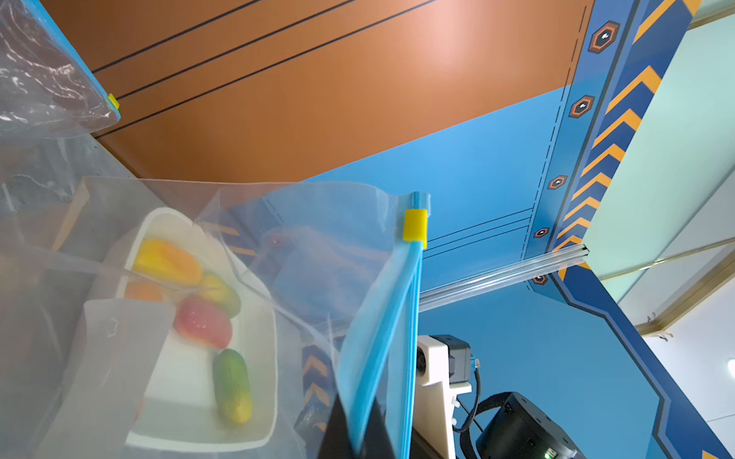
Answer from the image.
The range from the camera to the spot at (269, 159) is 21in.
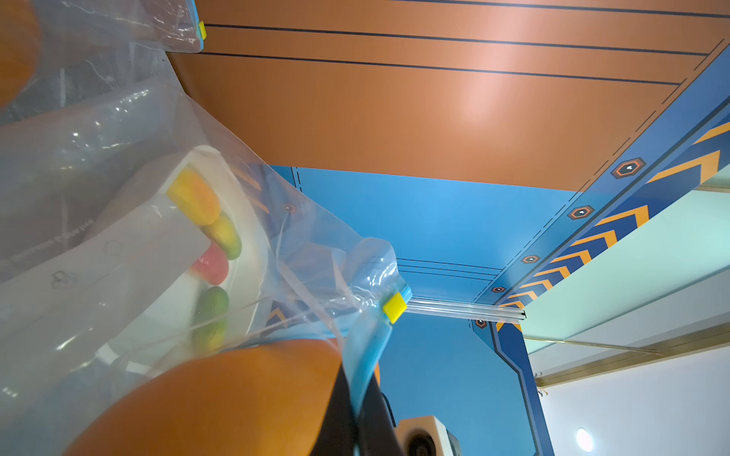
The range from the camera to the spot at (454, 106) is 16in.
